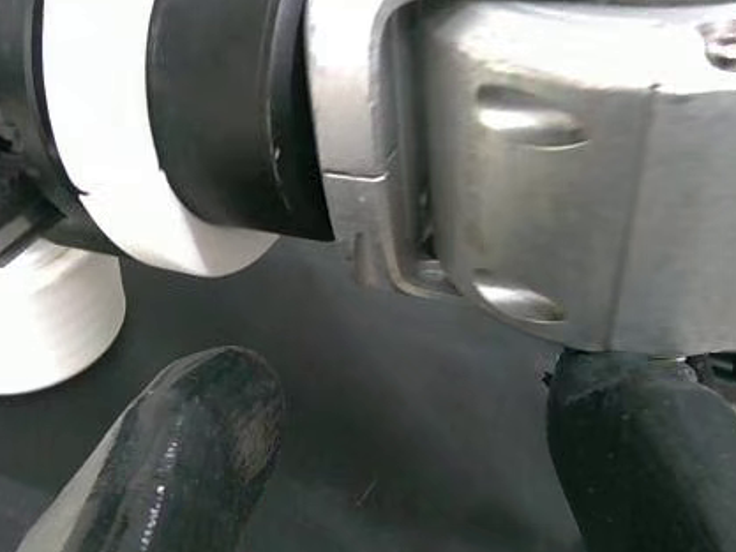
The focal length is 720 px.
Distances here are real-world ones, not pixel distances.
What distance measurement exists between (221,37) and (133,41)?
1.2 centimetres

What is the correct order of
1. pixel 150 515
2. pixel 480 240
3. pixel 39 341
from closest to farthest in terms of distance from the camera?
pixel 150 515
pixel 480 240
pixel 39 341

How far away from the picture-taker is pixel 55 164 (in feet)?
0.322

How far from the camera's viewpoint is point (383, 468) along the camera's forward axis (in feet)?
0.640

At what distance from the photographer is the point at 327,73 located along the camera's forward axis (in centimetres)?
7.9

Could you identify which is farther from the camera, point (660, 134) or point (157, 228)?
point (157, 228)

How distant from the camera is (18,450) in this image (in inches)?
7.03

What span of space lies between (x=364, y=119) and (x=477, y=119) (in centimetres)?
1.2

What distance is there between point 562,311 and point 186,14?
56 millimetres

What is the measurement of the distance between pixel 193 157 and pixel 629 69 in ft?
0.167

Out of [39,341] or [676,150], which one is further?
[39,341]

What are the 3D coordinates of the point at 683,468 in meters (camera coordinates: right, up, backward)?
(0.029, -0.018, -0.067)

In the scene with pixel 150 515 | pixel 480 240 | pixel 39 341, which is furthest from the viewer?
pixel 39 341

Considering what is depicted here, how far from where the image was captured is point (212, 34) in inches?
3.36

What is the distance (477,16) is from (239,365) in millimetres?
52

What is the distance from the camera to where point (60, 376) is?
184 millimetres

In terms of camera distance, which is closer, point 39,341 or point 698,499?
point 698,499

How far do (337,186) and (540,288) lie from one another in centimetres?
2.6

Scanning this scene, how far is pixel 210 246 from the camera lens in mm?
105

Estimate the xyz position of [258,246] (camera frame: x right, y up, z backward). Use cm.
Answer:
(-1.8, 0.5, -11.5)

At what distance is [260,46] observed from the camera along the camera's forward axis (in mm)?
82

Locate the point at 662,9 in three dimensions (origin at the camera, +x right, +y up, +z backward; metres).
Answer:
(0.027, 0.025, -0.070)

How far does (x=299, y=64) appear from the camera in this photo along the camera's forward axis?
8.3cm
